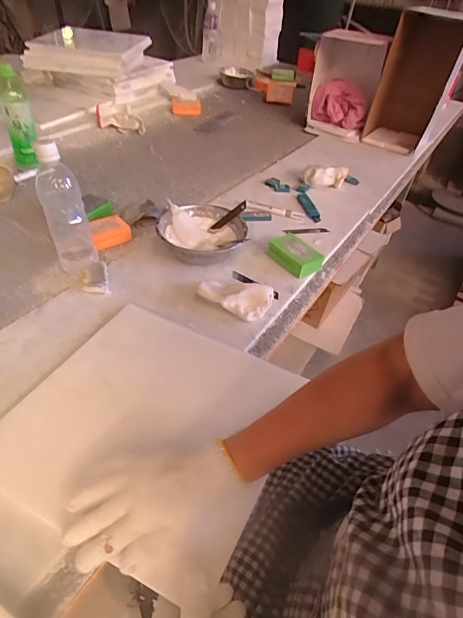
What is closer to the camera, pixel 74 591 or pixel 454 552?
pixel 454 552

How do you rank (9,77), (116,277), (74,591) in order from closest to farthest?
(74,591)
(116,277)
(9,77)

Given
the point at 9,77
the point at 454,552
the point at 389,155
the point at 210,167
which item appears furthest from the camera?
the point at 389,155

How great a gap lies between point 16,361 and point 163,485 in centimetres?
28.9

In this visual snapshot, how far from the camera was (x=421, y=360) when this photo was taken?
0.307 metres

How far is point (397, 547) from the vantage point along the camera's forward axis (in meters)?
0.208

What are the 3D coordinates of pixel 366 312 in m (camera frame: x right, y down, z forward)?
(0.689, 0.025, 1.947)

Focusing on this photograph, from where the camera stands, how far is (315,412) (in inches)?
14.39

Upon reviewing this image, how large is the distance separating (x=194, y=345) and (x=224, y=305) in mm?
87

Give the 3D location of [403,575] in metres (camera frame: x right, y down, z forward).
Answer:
(0.092, 0.143, 0.189)

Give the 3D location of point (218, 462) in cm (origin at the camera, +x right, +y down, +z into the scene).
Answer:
(-1.3, 15.2, 36.2)

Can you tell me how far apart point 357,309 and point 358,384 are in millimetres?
1272

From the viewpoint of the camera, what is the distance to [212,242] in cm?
73.1

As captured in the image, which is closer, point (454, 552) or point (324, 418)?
point (454, 552)

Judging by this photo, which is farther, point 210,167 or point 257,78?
point 257,78

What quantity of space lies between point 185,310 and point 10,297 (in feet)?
0.919

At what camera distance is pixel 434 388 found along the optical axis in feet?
1.008

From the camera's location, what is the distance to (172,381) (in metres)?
0.500

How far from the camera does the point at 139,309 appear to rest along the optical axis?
592 millimetres

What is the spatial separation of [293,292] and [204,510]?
416 millimetres

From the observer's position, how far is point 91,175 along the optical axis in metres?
0.939

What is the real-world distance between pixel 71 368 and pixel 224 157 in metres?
0.795

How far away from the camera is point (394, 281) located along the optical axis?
2074mm
